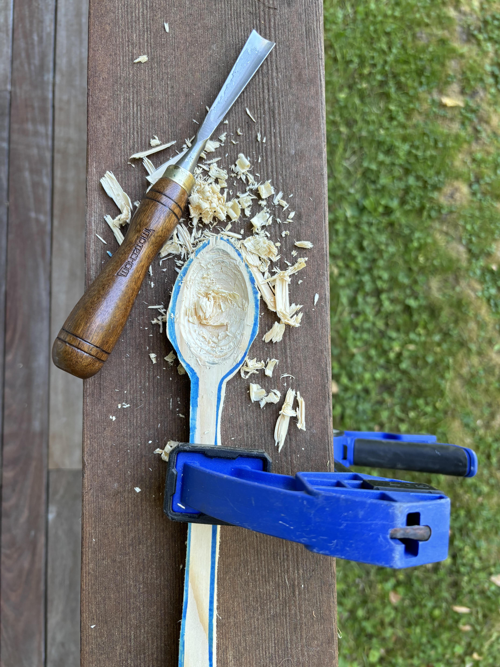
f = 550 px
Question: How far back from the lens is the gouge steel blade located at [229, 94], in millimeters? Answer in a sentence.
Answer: The range from the camera to the gouge steel blade located at [229, 94] is 345 millimeters.

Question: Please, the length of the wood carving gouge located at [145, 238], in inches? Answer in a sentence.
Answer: Taking its longest dimension, the wood carving gouge located at [145, 238] measures about 8.6 inches.

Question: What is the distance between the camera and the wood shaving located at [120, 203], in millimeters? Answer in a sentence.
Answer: From the lens, the wood shaving located at [120, 203] is about 346 millimeters away.

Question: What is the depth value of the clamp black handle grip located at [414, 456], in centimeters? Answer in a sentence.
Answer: Measured from the camera, the clamp black handle grip located at [414, 456] is 35.9 centimeters away.

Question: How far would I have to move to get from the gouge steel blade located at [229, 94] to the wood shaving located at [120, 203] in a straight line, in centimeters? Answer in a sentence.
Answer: The segment joining the gouge steel blade located at [229, 94] and the wood shaving located at [120, 203] has a length of 9.6 centimeters.

